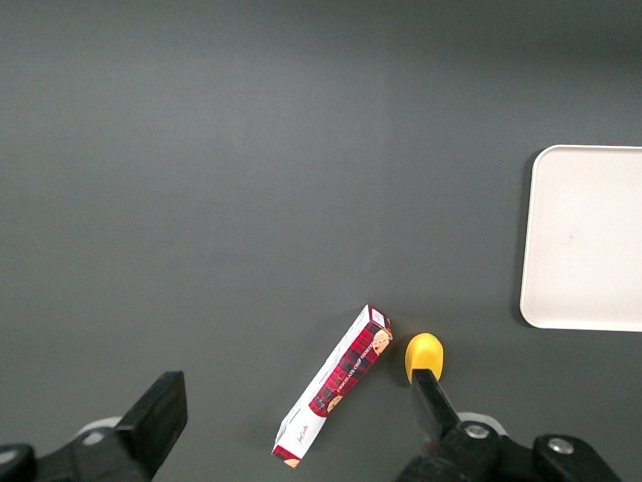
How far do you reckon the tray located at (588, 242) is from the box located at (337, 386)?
Looks like 41.9cm.
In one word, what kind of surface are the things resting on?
Tabletop
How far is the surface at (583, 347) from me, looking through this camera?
The depth is 58.6cm.
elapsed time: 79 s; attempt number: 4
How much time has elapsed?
The elapsed time is 79 seconds.
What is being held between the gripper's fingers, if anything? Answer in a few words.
Nothing is held
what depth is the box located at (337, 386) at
The box located at (337, 386) sits about 50.7cm away.
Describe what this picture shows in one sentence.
Two black gripper fingers reach in over a plain grey surface with a red and white cookie box, a rounded yellow object and a pale tray on it.
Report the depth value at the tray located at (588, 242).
I'd estimate 56.7cm.
